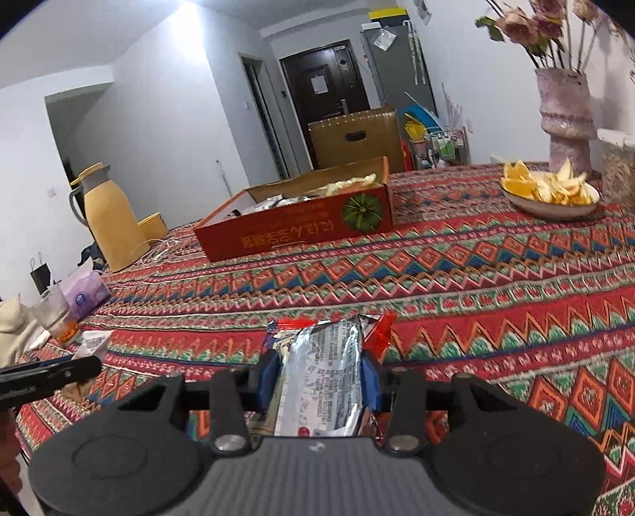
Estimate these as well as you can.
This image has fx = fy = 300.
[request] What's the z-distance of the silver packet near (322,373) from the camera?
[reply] 119 mm.
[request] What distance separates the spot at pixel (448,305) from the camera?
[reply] 253 mm.
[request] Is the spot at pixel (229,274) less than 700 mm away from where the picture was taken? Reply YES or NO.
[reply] YES.
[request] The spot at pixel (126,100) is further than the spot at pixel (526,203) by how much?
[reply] 2079 mm.
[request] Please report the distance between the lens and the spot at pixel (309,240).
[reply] 445 mm.
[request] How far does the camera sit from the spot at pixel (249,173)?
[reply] 2867 mm.
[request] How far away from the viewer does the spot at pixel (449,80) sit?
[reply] 1596 mm.
